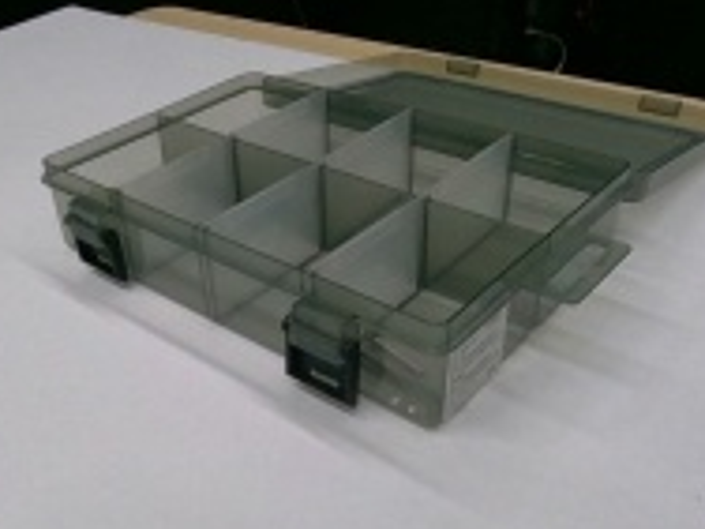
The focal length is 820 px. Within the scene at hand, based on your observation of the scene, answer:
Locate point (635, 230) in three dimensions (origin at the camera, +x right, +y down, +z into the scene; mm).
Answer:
(113, -13, 345)

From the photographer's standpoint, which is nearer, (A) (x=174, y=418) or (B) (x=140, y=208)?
(A) (x=174, y=418)

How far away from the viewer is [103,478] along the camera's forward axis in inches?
9.10

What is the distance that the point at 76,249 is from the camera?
13.45 inches

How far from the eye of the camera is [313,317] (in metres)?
0.246

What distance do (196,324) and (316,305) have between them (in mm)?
68

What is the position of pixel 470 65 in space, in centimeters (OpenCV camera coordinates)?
(6.7, -11.6, 49.4)

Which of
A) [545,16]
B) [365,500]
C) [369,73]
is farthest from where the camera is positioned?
[545,16]

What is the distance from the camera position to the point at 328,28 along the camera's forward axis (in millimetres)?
1591

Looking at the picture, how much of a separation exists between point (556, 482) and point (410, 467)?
0.131ft

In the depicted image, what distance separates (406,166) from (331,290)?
139mm

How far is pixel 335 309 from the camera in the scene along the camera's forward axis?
242 mm

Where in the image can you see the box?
(365, 208)

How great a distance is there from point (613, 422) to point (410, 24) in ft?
4.510

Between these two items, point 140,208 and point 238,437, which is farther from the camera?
point 140,208

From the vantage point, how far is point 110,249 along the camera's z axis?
304 millimetres

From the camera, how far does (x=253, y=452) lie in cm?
24.0

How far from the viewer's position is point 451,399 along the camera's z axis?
24.6 cm
